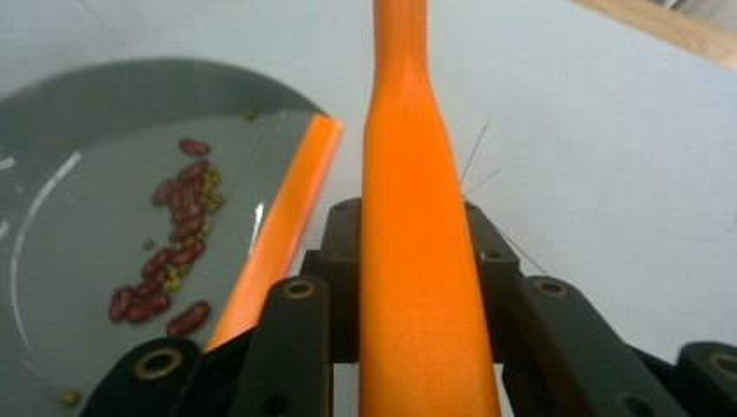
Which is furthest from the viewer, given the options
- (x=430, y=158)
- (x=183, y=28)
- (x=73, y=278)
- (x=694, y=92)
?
(x=183, y=28)

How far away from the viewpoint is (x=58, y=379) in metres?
0.143

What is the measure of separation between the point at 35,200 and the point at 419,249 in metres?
0.210

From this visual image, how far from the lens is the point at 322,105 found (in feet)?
0.759

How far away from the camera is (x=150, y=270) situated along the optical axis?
16.9cm

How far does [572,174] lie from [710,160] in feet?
0.269

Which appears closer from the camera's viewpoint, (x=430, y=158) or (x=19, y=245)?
(x=430, y=158)

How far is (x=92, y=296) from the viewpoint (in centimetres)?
16.2

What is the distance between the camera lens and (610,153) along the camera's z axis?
0.698ft

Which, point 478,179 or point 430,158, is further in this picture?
point 478,179

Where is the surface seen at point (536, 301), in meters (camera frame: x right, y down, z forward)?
(0.030, 0.017, 0.068)

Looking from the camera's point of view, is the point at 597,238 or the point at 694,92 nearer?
the point at 597,238

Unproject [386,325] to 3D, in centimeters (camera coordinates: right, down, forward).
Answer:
(0.3, 2.1, 6.8)

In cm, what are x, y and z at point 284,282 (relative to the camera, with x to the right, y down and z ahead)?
(-1.6, 1.5, 7.4)

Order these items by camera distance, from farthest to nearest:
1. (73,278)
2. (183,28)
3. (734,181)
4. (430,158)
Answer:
(183,28) > (734,181) > (73,278) > (430,158)

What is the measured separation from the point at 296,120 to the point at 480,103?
0.114m

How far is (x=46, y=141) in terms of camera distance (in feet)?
0.661

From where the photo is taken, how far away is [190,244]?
0.580 ft

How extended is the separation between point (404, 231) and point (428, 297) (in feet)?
0.049

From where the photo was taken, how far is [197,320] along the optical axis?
15.6cm

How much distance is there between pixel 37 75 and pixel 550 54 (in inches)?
13.50

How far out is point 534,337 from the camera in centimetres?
6.3

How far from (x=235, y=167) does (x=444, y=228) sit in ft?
0.505
